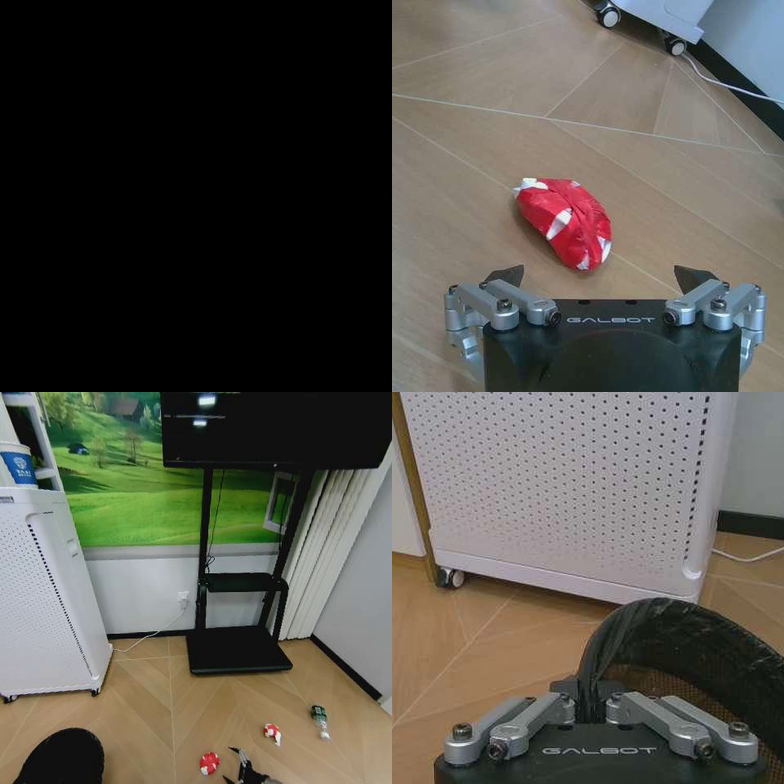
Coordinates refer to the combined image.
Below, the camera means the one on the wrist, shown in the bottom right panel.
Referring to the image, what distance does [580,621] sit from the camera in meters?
0.81

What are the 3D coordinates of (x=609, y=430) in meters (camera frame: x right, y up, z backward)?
(0.030, 0.230, -0.606)

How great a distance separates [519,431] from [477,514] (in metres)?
0.19

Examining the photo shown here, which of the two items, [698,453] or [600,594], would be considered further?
[600,594]

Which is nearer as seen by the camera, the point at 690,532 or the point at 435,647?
the point at 690,532

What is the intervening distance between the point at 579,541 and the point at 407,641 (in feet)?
1.24

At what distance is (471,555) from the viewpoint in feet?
2.74

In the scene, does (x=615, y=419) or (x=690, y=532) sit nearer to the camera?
(x=615, y=419)

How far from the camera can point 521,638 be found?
2.530 feet

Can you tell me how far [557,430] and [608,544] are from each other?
0.20 meters

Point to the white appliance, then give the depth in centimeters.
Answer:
(573,452), 64.3 centimeters

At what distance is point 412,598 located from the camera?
2.885 feet

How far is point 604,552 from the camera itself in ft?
2.35

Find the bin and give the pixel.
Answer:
(772, 694)

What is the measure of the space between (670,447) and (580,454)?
0.14 metres

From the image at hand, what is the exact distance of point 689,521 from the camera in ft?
2.09

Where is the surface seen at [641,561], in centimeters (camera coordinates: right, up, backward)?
(8.9, 4.4, -70.2)

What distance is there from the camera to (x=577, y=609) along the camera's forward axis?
2.773ft

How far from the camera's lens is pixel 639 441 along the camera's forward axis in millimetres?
600
